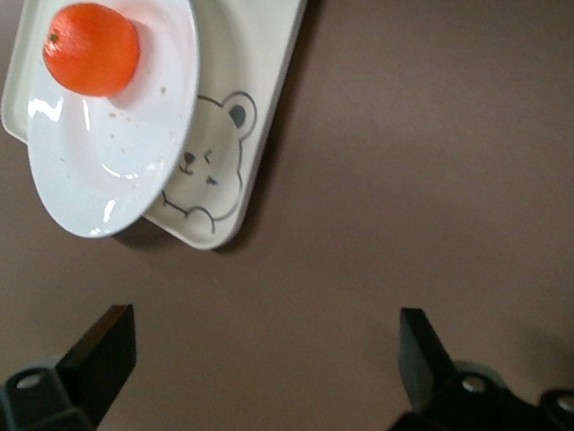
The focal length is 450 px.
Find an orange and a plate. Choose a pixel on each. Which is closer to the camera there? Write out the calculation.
Orange: at (90, 50), depth ≈ 33.8 cm
Plate: at (116, 170), depth ≈ 38.5 cm
Comparison: 33.8 < 38.5
Closer to the camera: orange
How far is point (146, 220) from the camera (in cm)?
36.2
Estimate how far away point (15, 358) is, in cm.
45.3
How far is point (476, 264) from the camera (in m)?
0.219
